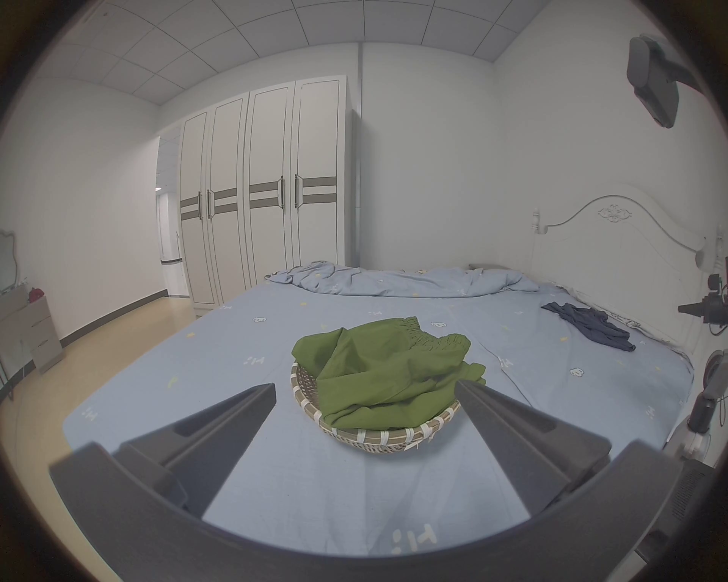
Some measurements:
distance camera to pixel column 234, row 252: 141.1 centimeters
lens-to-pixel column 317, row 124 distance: 110.9 centimeters
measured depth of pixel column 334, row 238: 136.4 centimeters
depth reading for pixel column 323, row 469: 20.2 centimeters
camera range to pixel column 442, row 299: 85.7 centimeters
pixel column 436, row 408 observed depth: 21.5 centimeters
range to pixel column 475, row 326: 60.6 centimeters
